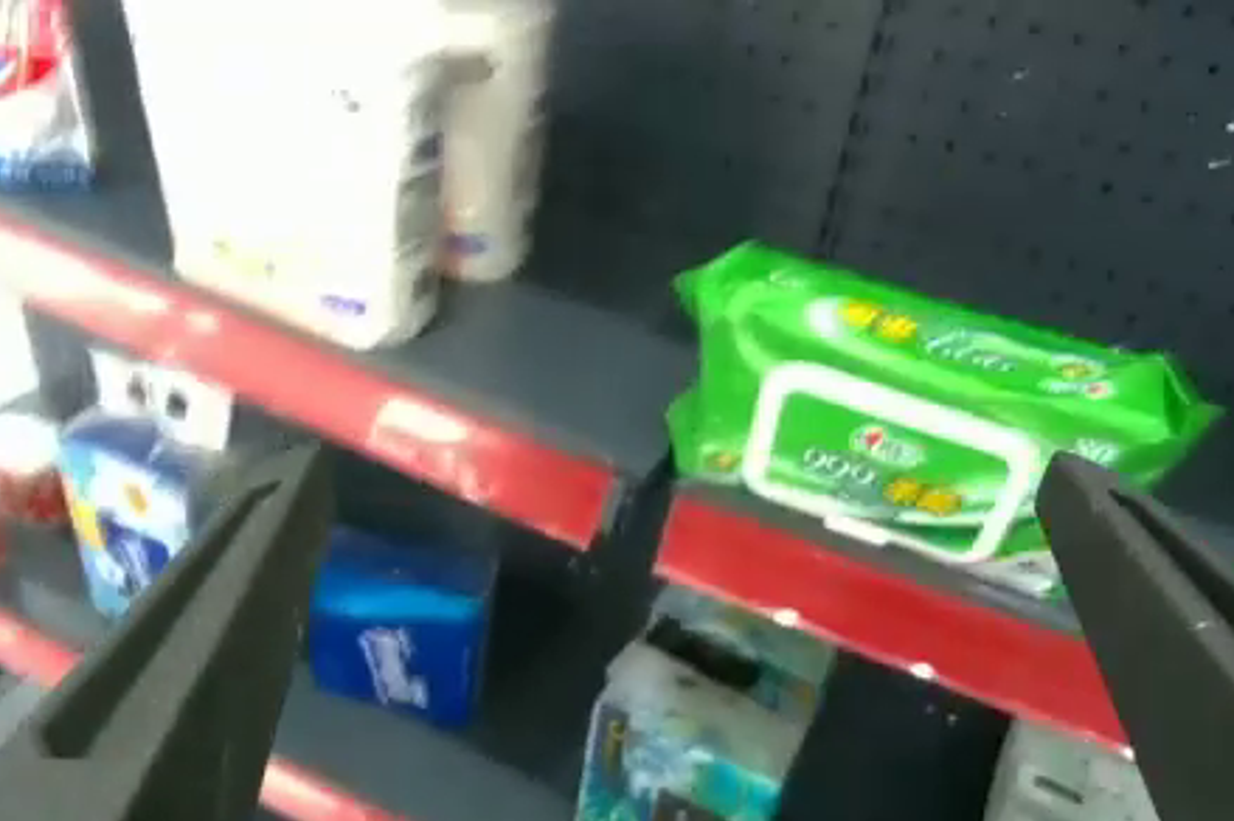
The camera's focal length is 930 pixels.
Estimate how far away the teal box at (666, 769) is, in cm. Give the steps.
Real span ≈ 13.0 cm
Opposite edges: (588, 741), (773, 808)
Span in pixels = √((773 − 588)² + (808 − 741)²) = 197 px
Depth = focal length × real span ÷ span in pixels = 930 × 13.0 ÷ 197 = 61.4 cm
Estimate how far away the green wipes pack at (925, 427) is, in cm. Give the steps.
Real span ≈ 10.8 cm
Opposite edges: (894, 542), (958, 306)
Span in pixels = √((958 − 894)² + (542 − 306)²) = 245 px
Depth = focal length × real span ÷ span in pixels = 930 × 10.8 ÷ 245 = 41.0 cm
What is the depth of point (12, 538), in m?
0.944
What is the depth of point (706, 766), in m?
0.587
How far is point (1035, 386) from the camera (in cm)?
36.7
